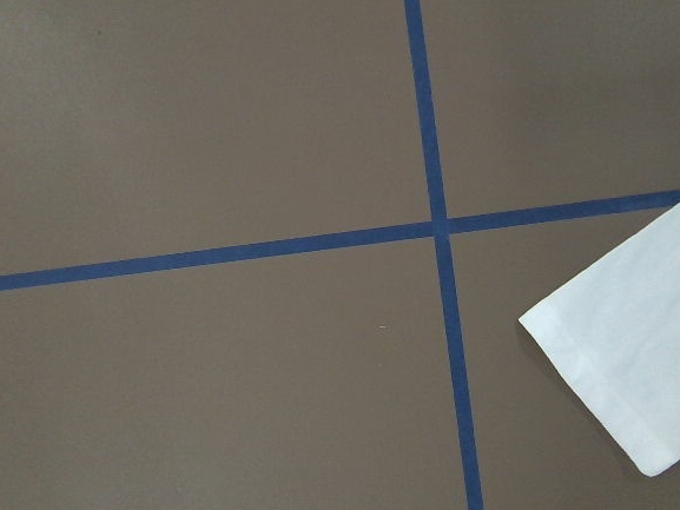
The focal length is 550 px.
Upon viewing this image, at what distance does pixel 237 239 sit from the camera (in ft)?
1.195

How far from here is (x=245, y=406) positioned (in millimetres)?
365

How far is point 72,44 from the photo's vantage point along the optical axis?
0.370 meters

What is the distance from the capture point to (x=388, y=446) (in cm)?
36.0

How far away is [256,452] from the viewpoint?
0.365m

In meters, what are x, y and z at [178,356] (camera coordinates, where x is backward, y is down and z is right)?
(-0.367, 0.068, -0.108)

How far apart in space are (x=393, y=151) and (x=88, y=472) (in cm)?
29.8

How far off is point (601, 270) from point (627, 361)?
6.0 cm

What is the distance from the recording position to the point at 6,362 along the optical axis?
1.227ft

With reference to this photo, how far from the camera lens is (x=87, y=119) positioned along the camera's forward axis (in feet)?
1.213

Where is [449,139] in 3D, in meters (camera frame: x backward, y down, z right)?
(-0.357, -0.075, 0.071)

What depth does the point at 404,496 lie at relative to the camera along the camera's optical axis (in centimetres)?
35.9

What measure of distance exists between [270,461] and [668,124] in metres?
0.338

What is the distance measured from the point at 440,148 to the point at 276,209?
0.375ft

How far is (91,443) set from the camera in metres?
0.371

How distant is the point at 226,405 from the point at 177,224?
0.126 metres

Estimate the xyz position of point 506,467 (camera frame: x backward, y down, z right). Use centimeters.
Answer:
(-35.6, 13.8, 10.8)

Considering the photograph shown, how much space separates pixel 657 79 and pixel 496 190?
0.404ft
